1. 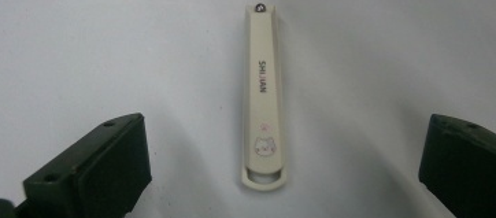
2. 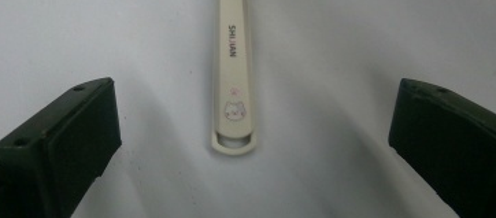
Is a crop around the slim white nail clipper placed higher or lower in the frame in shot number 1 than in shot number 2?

lower

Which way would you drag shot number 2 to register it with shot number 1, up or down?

down

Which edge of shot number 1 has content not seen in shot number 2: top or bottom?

top

